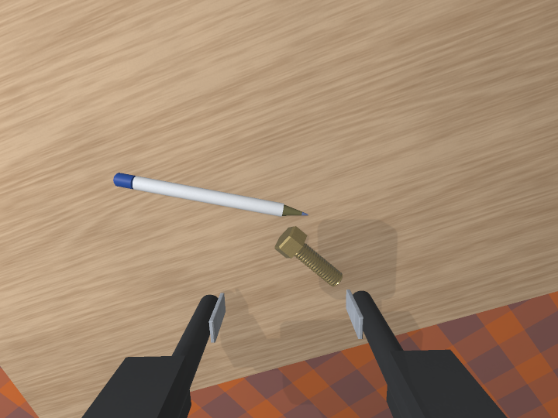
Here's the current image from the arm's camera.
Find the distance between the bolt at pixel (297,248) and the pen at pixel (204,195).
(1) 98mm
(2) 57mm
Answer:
2
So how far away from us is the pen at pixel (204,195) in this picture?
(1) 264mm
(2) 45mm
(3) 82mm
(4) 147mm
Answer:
4
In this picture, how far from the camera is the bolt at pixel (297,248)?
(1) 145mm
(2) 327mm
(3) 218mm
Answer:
1
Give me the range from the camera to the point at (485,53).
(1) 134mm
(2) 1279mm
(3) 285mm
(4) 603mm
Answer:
1
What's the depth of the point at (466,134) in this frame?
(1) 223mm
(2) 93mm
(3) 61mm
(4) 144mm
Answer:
4
